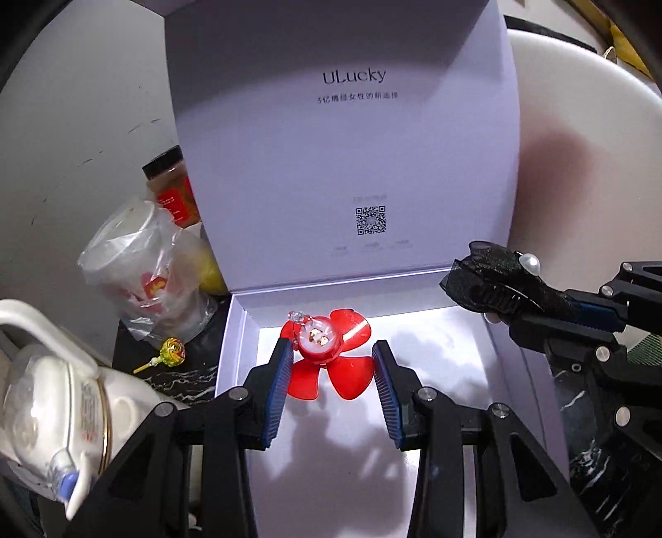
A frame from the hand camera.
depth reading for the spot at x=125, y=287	6.3 inches.
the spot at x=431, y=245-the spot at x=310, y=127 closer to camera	The spot at x=310, y=127.
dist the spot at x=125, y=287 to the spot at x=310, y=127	7.3 inches.
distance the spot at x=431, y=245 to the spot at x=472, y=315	3.7 inches.
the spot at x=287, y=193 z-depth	5.7 inches.
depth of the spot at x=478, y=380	6.8 inches.
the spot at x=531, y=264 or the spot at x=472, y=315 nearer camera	The spot at x=531, y=264.
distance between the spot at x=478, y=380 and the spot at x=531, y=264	5.3 inches.
